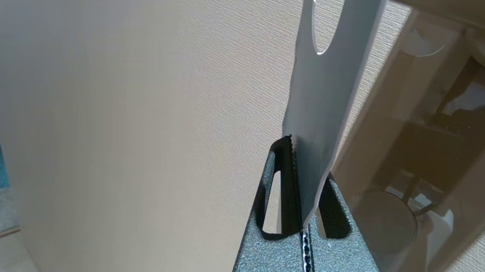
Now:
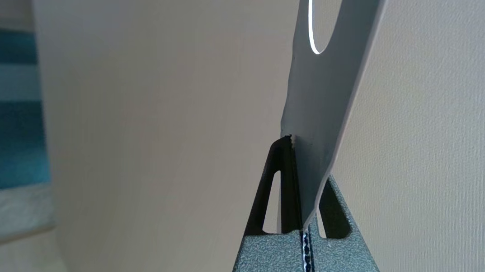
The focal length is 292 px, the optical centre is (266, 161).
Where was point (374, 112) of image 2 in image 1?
[224, 85]
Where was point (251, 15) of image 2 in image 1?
[137, 13]
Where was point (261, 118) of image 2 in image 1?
[158, 99]
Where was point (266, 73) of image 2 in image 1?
[155, 61]
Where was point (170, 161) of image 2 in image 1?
[102, 146]
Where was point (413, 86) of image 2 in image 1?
[241, 62]
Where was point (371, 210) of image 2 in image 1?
[235, 163]
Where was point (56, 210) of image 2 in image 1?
[19, 212]
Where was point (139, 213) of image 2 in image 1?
[87, 199]
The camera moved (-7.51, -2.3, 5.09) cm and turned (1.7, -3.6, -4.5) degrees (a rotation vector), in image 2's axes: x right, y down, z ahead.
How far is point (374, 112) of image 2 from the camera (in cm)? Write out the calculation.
Same point in image 1: (224, 85)
Lens distortion: small
Without the rotation = (224, 85) rotated by (-1.7, 3.6, 4.5) degrees = (248, 92)
Shift in x = 248 - 374 = -126 px
Pixels from centre = 248 - 266 = -18 px
Depth = (focal length * move right - pixels from centre * move ahead) / shift = (292 * (-7.51) - (-18) * 5.09) / (-126) = (-2192.92 - (-91.62)) / (-126) = -2101.3 / (-126) = 16.7 cm
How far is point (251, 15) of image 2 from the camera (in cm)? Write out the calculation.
Same point in image 1: (137, 13)
Lens distortion: small
Without the rotation = (137, 13) rotated by (-1.7, 3.6, 4.5) degrees = (171, 19)
Shift in x = 171 - 251 = -80 px
Pixels from centre = 171 - 266 = -95 px
Depth = (focal length * move right - pixels from centre * move ahead) / shift = (292 * (-7.51) - (-95) * 5.09) / (-80) = (-2192.92 - (-483.55)) / (-80) = -1709.37 / (-80) = 21.4 cm
